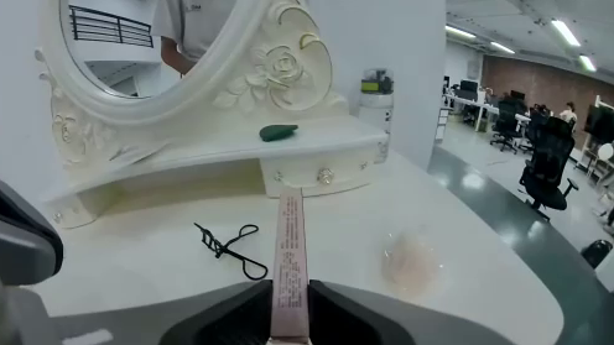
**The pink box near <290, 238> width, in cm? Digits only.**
2.1

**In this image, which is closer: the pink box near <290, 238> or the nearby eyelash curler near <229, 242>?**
pink box

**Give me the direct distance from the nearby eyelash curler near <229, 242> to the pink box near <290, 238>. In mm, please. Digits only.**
117

